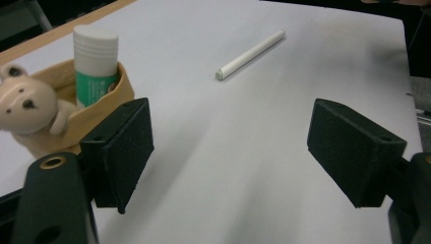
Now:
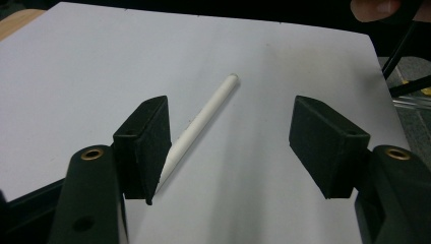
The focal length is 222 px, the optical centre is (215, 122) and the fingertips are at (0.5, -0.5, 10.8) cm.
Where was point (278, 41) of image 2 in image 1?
[320, 18]
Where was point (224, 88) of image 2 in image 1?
[273, 37]
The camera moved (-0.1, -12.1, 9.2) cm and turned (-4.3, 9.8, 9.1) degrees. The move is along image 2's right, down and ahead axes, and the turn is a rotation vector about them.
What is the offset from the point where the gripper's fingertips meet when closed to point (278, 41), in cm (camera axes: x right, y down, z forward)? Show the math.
Match in image 1: (320, 18)
Lens distortion: small
With the camera's turn undone = (320, 18) rotated by (4.3, -9.8, -9.1) degrees = (262, -9)
Parallax in y = -9 − 41 = -50 px
Pixels from centre = -9 − 122 = -131 px
Depth = (focal length × move down − pixels from centre × move ahead) / parallax = (222 × (-12.1) − (-131) × 9.2) / (-50) = (-2686.2 − (-1205.2)) / (-50) = -1481 / (-50) = 29.6 cm
Right of the camera = (x − centre x) × depth / focal length = (278 − 215) × 29.6 / 222 = 8.4 cm
Down from the camera = (y − centre y) × depth / focal length = (41 − 122) × 29.6 / 222 = -10.8 cm
Offset = (right, down, depth) − fingertips = (8.4, -10.8, 29.6) − (0.5, -0.5, 10.8) = (7.9, -10.3, 18.8) cm
If I closed now, would that point be between the fingertips? no
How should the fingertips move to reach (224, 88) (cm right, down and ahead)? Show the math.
Match in image 1: (273, 37)
Lens distortion: small
With the camera's turn undone = (273, 37) rotated by (4.3, -9.8, -9.1) degrees = (220, 14)
Parallax in y = 14 − 88 = -74 px
Pixels from centre = 14 − 122 = -108 px
Depth = (focal length × move down − pixels from centre × move ahead) / parallax = (222 × (-12.1) − (-108) × 9.2) / (-74) = (-2686.2 − (-993.6)) / (-74) = -1692.6 / (-74) = 22.9 cm
Right of the camera = (x − centre x) × depth / focal length = (224 − 215) × 22.9 / 222 = 0.9 cm
Down from the camera = (y − centre y) × depth / focal length = (88 − 122) × 22.9 / 222 = -3.5 cm
Offset = (right, down, depth) − fingertips = (0.9, -3.5, 22.9) − (0.5, -0.5, 10.8) = (0.4, -3.0, 12.1) cm
If I closed now, would that point be between the fingertips? no
